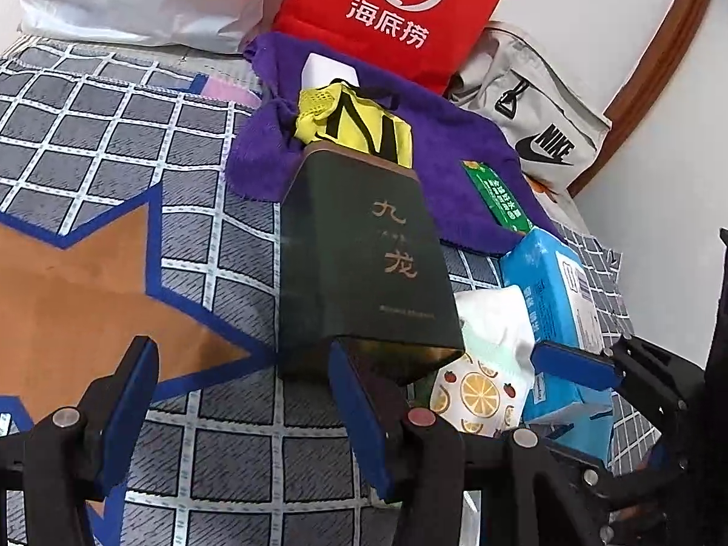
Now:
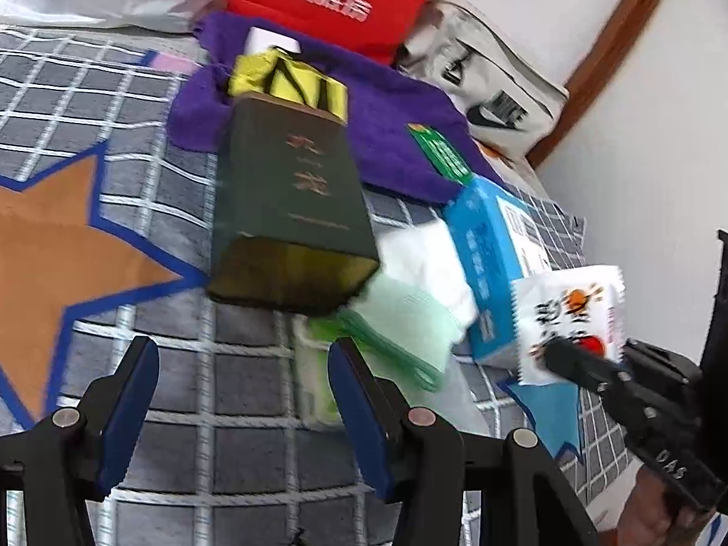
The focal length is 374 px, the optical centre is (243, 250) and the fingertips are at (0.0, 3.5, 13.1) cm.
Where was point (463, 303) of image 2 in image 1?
[522, 374]
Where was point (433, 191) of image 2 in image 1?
[493, 243]
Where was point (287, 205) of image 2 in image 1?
[373, 291]
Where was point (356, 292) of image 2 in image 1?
[428, 374]
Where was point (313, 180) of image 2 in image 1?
[401, 260]
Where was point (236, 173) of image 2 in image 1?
[316, 247]
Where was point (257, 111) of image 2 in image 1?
[333, 168]
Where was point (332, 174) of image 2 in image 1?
[415, 247]
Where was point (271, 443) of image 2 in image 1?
[339, 524]
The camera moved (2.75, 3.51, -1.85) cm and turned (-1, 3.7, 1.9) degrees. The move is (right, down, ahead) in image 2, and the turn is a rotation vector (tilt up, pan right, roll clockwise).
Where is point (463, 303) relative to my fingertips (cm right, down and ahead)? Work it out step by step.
Match in image 1: (522, 374)
Lens distortion: too large to triangulate
Estimated depth ≈ 20.7 cm
Right of the camera ≈ 14.0 cm
Down from the camera ≈ 3.4 cm
Offset = (right, down, depth) - fingertips = (14.0, 3.4, 20.7) - (0.0, 3.5, 13.1) = (14.0, -0.1, 7.6) cm
Between the fingers? no
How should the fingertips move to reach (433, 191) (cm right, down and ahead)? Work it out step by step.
Match in image 1: (493, 243)
Lens distortion: too large to triangulate
Estimated depth ≈ 30.3 cm
Right of the camera ≈ 17.2 cm
Down from the camera ≈ -5.3 cm
Offset = (right, down, depth) - fingertips = (17.2, -5.3, 30.3) - (0.0, 3.5, 13.1) = (17.2, -8.8, 17.2) cm
Between the fingers? no
